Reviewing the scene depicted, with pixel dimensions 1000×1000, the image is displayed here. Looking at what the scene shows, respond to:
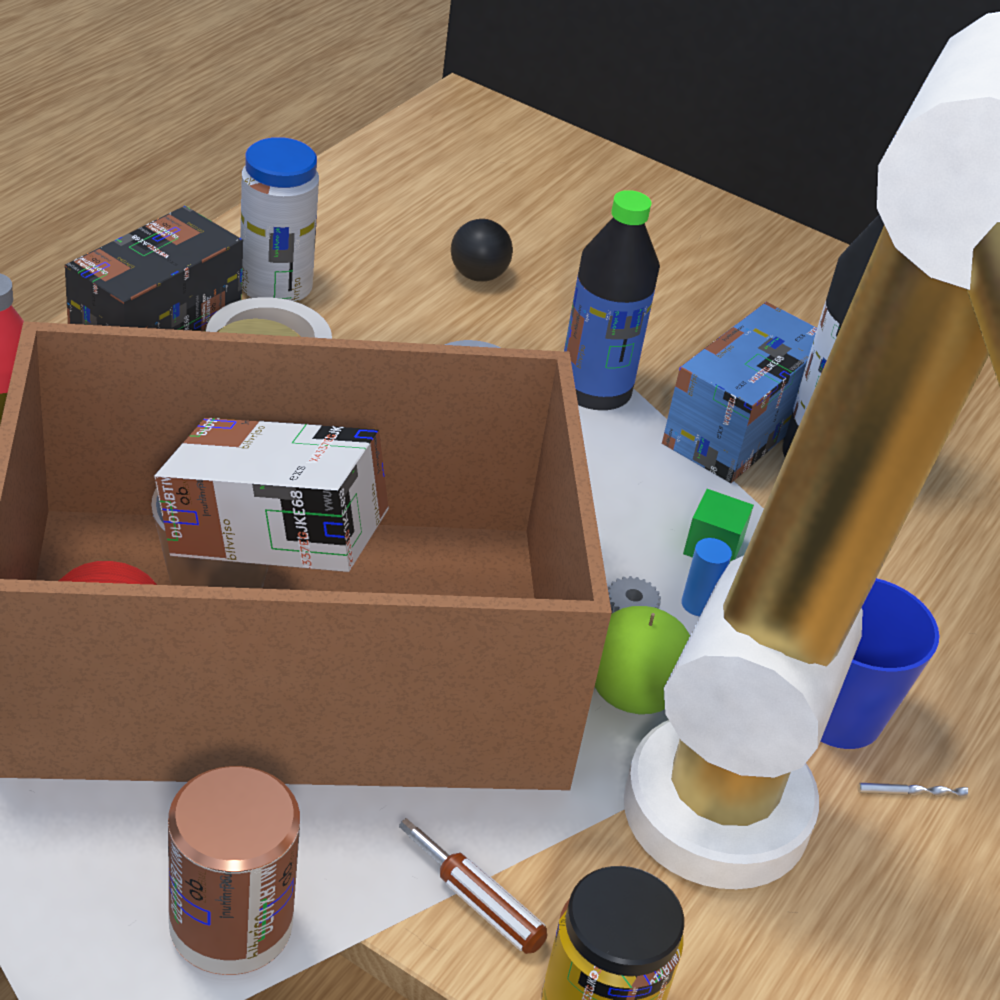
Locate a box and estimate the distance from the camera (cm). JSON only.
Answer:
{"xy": [273, 493], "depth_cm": 111.8}

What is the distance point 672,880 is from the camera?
1.126 m

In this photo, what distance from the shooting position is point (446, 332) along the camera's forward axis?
1536 millimetres

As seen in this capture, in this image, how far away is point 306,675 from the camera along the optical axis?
3.532ft

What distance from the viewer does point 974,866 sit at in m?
1.164

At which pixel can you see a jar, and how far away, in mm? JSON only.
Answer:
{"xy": [279, 219], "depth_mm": 1469}

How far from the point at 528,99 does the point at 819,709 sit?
1009 mm

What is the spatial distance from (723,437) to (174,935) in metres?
0.612

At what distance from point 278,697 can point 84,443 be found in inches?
11.40

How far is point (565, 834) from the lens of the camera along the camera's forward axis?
1.142m

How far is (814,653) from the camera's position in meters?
1.012

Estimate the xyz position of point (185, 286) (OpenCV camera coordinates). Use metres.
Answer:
(-0.259, -0.176, 1.441)

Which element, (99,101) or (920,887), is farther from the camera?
(99,101)

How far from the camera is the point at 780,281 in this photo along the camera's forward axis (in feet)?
5.451

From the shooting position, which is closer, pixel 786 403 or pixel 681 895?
pixel 681 895

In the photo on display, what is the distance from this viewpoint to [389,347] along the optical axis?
1.228 m

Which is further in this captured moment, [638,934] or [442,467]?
[442,467]

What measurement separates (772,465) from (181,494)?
1.761 feet

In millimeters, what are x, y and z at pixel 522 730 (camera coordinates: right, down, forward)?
(14, 148, 1126)
